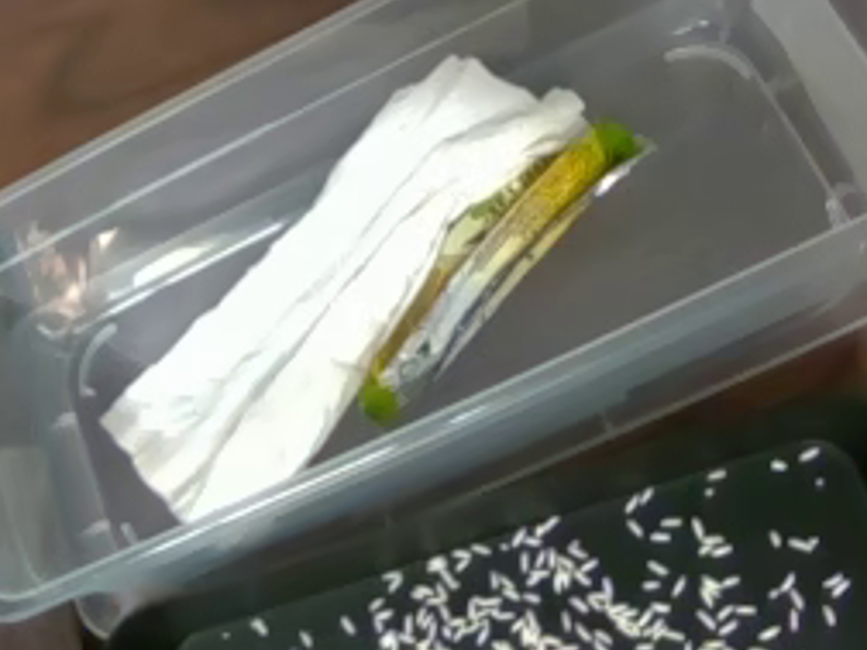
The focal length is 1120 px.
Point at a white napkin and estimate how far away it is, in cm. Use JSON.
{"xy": [221, 417], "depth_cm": 40.9}
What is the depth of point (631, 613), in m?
0.369
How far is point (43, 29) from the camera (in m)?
0.510
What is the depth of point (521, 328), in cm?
39.8
